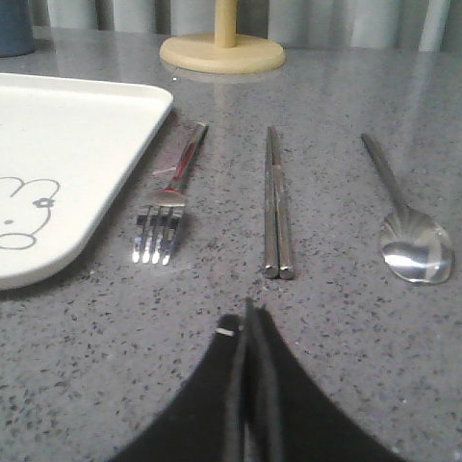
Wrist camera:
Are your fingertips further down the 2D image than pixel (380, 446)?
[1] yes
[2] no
2
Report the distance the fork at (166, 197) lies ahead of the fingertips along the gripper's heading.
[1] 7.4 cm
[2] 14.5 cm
2
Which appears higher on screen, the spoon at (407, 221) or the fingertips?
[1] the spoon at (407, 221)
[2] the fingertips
1
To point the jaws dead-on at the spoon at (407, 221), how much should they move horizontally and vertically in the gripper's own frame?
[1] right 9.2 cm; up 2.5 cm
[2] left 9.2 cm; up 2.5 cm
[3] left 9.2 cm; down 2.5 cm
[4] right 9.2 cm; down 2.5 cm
4
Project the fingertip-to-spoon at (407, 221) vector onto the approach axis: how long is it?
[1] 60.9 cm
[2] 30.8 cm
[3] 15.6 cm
3
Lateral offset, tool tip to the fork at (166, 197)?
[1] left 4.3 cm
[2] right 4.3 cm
1
